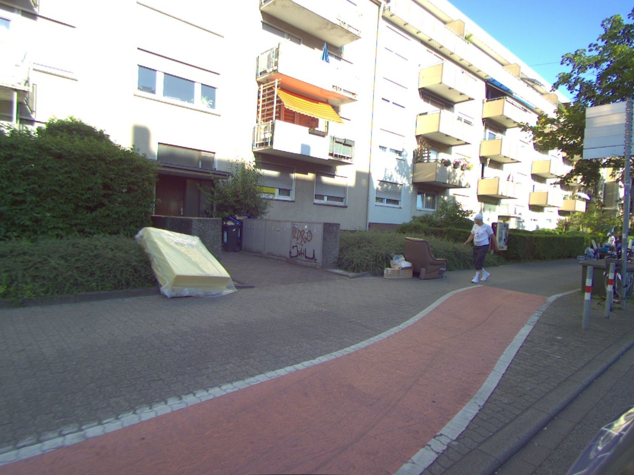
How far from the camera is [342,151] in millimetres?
17245

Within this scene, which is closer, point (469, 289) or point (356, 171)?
point (469, 289)

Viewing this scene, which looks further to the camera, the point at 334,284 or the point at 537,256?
the point at 537,256

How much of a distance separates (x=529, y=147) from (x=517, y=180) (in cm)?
757

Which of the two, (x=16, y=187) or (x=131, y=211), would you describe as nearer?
(x=16, y=187)

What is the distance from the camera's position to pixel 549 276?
12.0m

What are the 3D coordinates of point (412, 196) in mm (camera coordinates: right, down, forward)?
(5648, -2347, 23683)

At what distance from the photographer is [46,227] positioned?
23.7ft

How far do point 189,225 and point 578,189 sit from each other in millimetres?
50550

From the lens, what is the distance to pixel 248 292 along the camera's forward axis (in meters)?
6.70

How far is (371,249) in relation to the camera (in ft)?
34.2

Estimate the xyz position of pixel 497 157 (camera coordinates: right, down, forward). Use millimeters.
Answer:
(13837, -5954, 30903)

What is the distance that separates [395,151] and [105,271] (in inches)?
773

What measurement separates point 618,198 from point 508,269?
175 ft

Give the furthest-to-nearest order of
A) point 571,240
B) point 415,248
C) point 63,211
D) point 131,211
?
point 571,240 > point 415,248 > point 131,211 > point 63,211

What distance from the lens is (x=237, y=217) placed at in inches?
513

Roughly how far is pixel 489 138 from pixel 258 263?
24273 mm

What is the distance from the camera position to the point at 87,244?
614cm

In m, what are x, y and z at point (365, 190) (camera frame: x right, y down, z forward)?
(2.52, -2.39, 20.74)

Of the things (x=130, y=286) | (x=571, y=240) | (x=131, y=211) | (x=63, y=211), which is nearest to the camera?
(x=130, y=286)

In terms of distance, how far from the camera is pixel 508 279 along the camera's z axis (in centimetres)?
1073

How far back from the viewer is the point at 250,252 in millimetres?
12465

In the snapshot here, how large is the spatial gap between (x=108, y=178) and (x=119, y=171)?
27 centimetres
